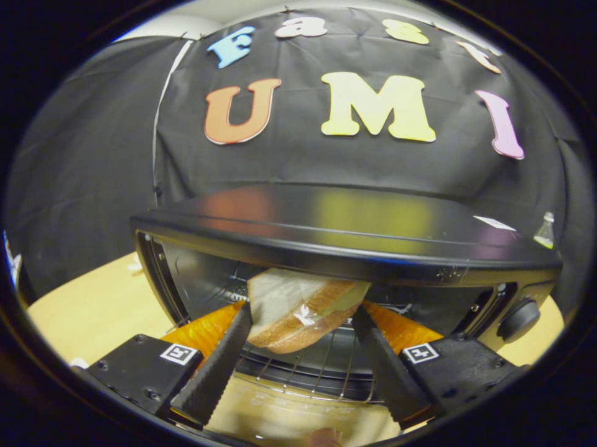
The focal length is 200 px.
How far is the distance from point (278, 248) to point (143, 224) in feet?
0.367

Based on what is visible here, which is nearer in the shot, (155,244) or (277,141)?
(155,244)

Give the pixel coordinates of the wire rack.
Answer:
(310, 366)

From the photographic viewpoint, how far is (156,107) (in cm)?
62.6

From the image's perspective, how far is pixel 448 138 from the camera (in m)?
0.405

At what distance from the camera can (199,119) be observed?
621mm

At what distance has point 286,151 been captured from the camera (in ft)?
1.821

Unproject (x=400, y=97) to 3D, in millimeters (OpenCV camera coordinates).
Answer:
(298, -438, 434)

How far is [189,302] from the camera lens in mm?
177

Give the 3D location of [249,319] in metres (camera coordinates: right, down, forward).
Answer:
(-0.035, 0.077, 0.126)

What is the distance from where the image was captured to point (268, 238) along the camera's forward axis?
3.52 inches

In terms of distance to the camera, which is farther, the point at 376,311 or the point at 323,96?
the point at 323,96

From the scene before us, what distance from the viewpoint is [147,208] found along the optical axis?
0.710m

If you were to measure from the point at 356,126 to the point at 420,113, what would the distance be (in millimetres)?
206

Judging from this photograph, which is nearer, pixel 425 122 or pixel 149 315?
pixel 149 315

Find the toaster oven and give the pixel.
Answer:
(347, 239)

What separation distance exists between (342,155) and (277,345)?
51.9 cm

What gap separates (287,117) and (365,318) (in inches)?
24.40

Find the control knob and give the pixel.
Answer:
(518,320)

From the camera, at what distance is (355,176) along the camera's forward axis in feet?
1.676
